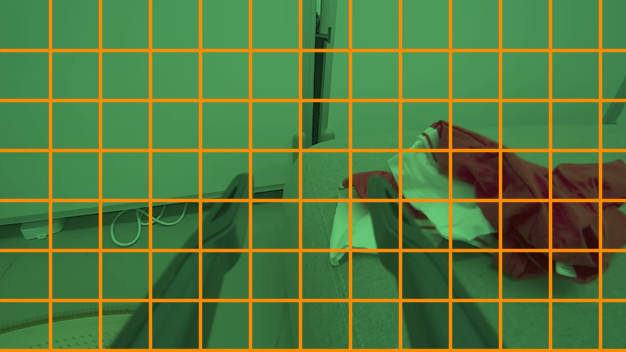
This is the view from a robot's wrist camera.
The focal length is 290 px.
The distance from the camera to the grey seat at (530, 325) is 8.5 inches.
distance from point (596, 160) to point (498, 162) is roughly 13.4 inches
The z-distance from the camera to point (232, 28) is 23.7 inches.
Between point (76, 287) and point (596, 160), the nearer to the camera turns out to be point (596, 160).
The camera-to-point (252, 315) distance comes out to 23.6 inches.
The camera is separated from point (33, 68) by 21.5 inches.
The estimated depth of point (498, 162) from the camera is 9.4 inches.
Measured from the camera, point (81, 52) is 21.9 inches away.
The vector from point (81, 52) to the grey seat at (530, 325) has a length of 31.6 inches.
